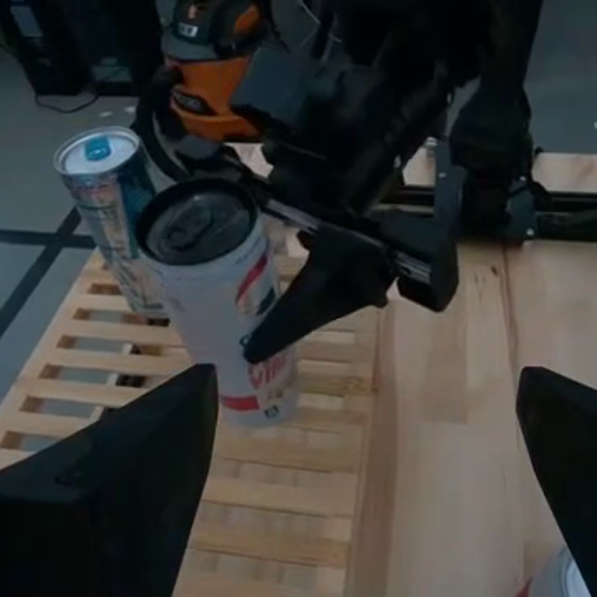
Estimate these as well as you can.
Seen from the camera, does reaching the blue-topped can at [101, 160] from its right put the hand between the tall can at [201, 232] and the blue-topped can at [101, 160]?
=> yes
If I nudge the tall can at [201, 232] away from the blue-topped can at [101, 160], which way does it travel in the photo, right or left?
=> right
